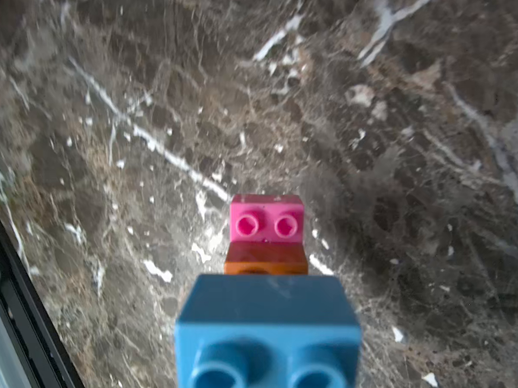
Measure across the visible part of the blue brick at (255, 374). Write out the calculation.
Physical size ≈ 3.2 cm
Edges: (178, 374), (356, 374)
Apparent size = 356 - 178 = 178 px
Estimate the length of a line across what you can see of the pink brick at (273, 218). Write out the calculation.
Physical size ≈ 3.1 cm
Edges: (230, 217), (303, 219)
Apparent size = sqrt((303 - 230)^2 + (219 - 217)^2) = 73 px
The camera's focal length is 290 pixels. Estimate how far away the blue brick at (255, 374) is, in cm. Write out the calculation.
Depth = focal length * physical size / apparent size = 290 * 3.2 / 178 = 5.2 cm
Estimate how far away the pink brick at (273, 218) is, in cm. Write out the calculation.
Depth = focal length * physical size / apparent size = 290 * 3.1 / 73 = 12.3 cm
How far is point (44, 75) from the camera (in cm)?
29.0
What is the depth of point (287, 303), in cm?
5.6
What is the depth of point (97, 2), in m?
0.262
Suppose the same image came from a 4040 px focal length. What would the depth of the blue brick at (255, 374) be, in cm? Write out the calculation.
Depth = focal length * physical size / apparent size = 4040 * 3.2 / 178 = 72.6 cm
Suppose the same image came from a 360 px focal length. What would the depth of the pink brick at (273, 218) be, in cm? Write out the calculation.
Depth = focal length * physical size / apparent size = 360 * 3.1 / 73 = 15.3 cm
